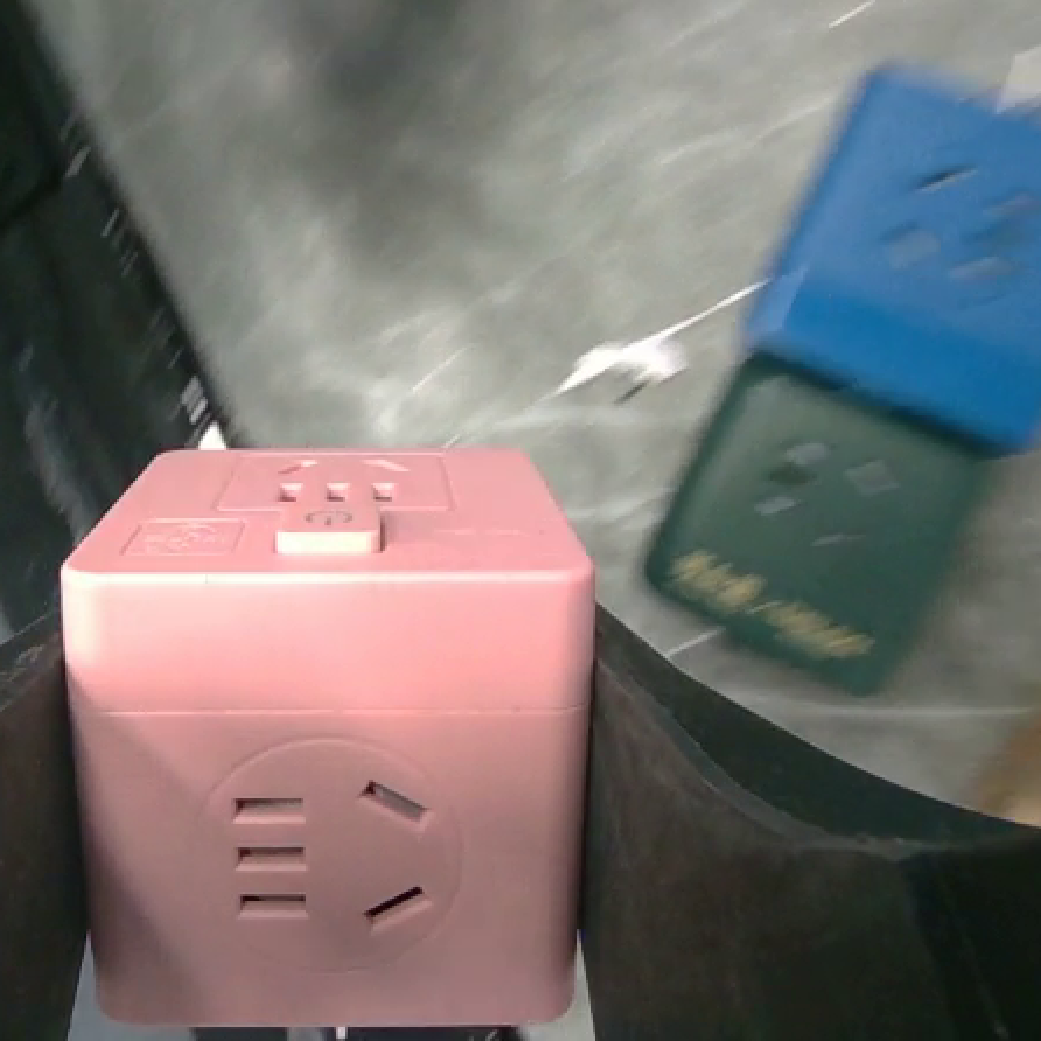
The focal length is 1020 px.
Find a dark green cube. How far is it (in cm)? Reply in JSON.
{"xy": [804, 545], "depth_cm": 21.2}
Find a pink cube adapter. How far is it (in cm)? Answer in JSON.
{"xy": [330, 603], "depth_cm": 10.6}
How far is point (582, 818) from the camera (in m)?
0.114
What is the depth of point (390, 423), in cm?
31.4
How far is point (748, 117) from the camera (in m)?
0.262
